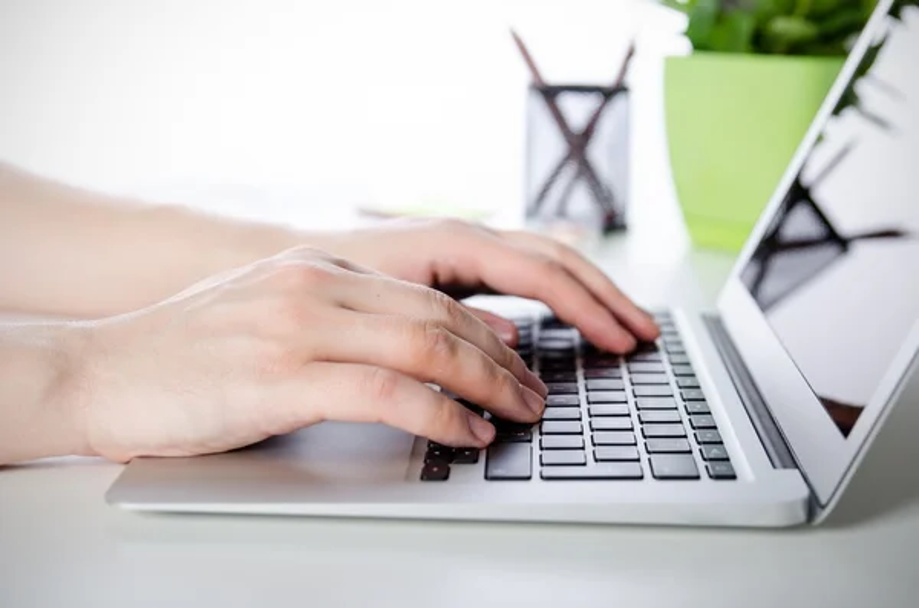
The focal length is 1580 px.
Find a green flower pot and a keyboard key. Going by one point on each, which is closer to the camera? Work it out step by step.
Green flower pot: at (737, 134), depth: about 91.5 cm
Keyboard key: at (595, 472), depth: about 55.6 cm
Comparison: 55.6 < 91.5
Answer: keyboard key
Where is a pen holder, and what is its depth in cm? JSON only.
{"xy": [578, 156], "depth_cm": 94.4}
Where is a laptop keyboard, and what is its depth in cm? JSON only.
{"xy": [599, 417], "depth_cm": 60.9}
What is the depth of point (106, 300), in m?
0.741
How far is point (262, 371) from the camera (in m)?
0.568
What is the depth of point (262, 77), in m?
1.286
